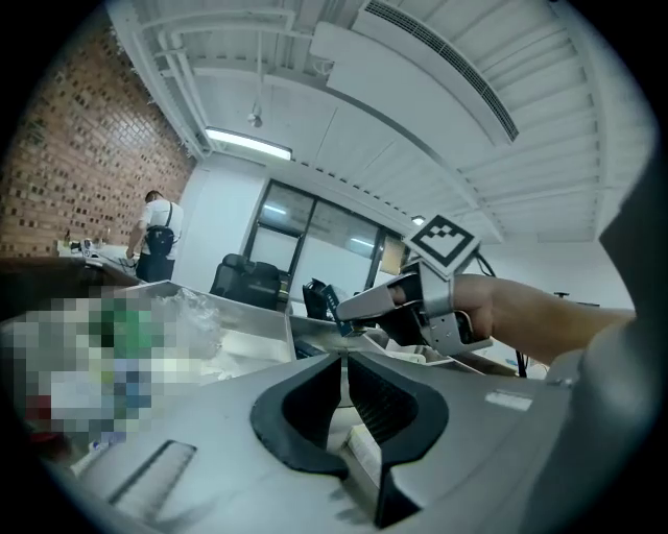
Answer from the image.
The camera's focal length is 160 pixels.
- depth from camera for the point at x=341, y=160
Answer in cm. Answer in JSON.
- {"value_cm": 205.9}
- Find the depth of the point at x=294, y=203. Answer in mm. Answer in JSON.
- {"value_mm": 2791}
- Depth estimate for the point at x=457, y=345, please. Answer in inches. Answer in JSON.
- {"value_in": 5.0}
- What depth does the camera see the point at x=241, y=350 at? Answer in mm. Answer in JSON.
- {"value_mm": 281}
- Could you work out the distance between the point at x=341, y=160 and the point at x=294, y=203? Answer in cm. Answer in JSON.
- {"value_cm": 119.5}
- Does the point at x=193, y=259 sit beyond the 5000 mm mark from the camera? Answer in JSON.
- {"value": false}
